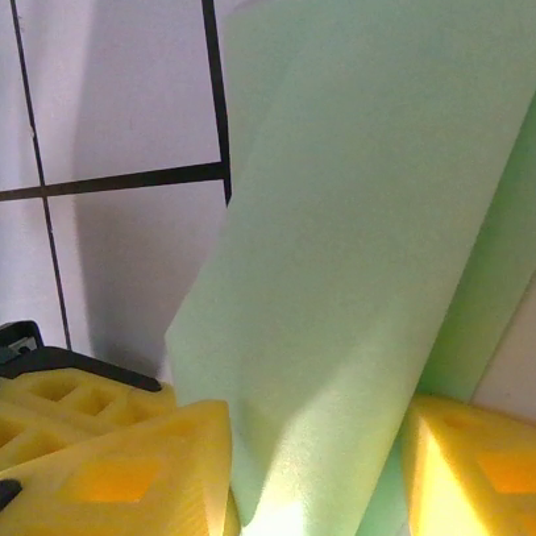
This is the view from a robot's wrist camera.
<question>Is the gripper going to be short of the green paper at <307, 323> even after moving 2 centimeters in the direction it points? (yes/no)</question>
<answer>No.</answer>
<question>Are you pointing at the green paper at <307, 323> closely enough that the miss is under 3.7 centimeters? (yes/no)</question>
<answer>Yes.</answer>
